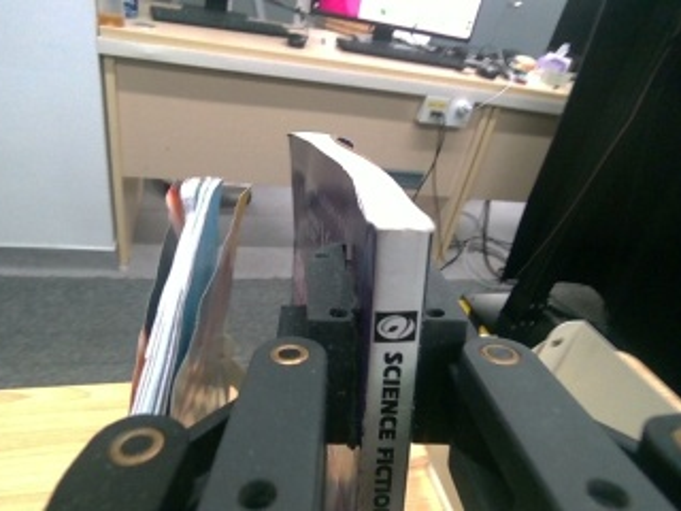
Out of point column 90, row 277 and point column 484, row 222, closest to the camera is point column 90, row 277.
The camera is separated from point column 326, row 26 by 1.66 m.
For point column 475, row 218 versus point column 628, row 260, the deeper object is point column 475, row 218.
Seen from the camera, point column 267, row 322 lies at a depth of 1.45 m.
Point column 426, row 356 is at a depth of 0.08 m.
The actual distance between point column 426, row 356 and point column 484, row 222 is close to 2.05 m.
